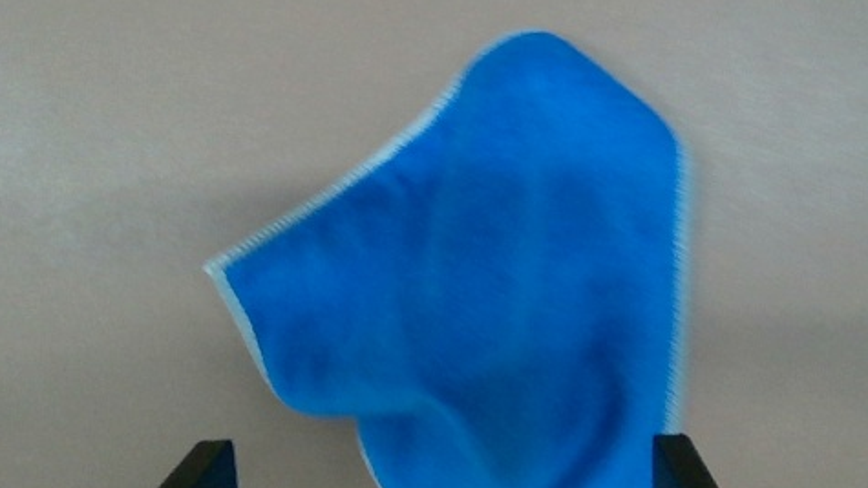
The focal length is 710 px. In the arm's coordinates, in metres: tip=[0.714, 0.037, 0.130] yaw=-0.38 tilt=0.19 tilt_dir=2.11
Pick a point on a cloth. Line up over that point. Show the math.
Cloth: at (476, 297)
Going straight down, the gripper lands at: (508, 338)
Offset right in the image ≈ -0.013 m
Offset up in the image ≈ 0.016 m
Image right, in the arm's axes = (cos(yaw), sin(yaw)) = (cos(-0.38), sin(-0.38)) = (0.929, -0.371)
Image up, in the arm's axes = (-sin(yaw), cos(yaw)) = (0.371, 0.929)
Move = offset right · image right + offset up · image up = -0.013 · (0.929, -0.371) + 0.016 · (0.371, 0.929) = (-0.006, 0.020) m
Goal = tip + move = (0.714, 0.037) + (-0.006, 0.020) = (0.708, 0.057) m
Length of the move = √((-0.006)² + 0.020²) = 0.021 m
Lined up to begin with (within 0.02 m)? 0.021 ≥ 0.02, so no
